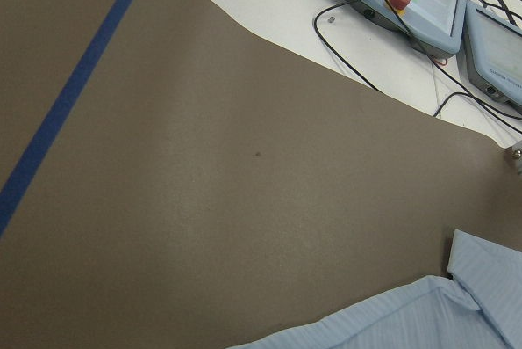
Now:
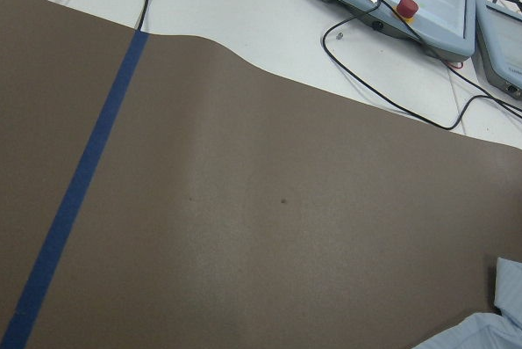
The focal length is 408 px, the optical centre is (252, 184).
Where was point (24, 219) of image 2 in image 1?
[1, 136]
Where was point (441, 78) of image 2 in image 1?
[425, 72]
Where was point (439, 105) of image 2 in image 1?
[419, 97]
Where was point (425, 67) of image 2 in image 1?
[410, 59]
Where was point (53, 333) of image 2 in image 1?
[20, 243]
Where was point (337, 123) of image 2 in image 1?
[317, 90]
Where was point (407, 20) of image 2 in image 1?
[398, 12]
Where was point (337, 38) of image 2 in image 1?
[328, 21]
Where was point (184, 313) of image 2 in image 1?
[151, 241]
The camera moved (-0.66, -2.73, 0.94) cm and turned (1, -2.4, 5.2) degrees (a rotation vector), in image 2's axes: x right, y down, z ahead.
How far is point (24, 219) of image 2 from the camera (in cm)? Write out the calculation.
Match in image 1: (1, 136)
Lens distortion: small
Without the rotation = (1, 136) rotated by (-1, 2.4, -5.2) degrees = (21, 166)
Parallax in y = 166 − 219 = -53 px
Pixels from centre = 166 − 184 = -18 px
Depth = (focal length × move down − pixels from centre × move ahead) / parallax = (408 × (-2.73) − (-18) × 0.94) / (-53) = (-1113.84 − (-16.92)) / (-53) = -1096.92 / (-53) = 20.7 cm
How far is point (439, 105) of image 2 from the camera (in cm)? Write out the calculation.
Match in image 1: (419, 97)
Lens distortion: small
Without the rotation = (419, 97) rotated by (-1, 2.4, -5.2) degrees = (430, 87)
Parallax in y = 87 − 105 = -18 px
Pixels from centre = 87 − 184 = -97 px
Depth = (focal length × move down − pixels from centre × move ahead) / parallax = (408 × (-2.73) − (-97) × 0.94) / (-18) = (-1113.84 − (-91.18)) / (-18) = -1022.66 / (-18) = 56.8 cm
